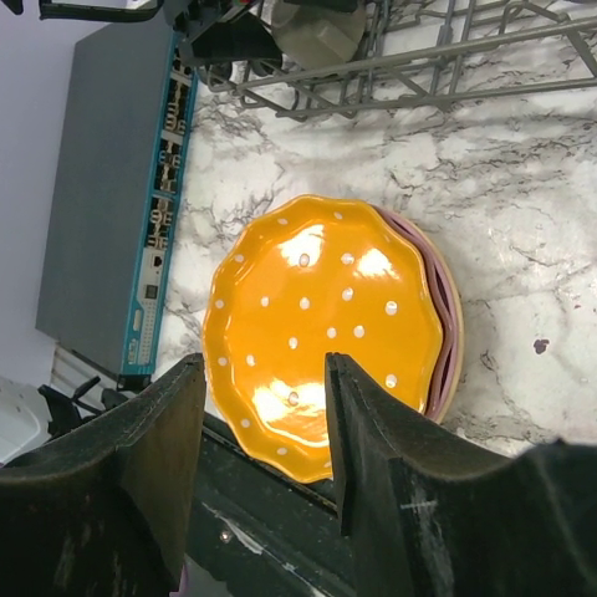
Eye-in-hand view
If the goal is to get the dish rack at (582, 37) nearer the photo's vertical midline, should I tap its right or left side?
right

From which side should air be blown at the dish rack at (582, 37) to move it toward the photo's middle, left or right?
right

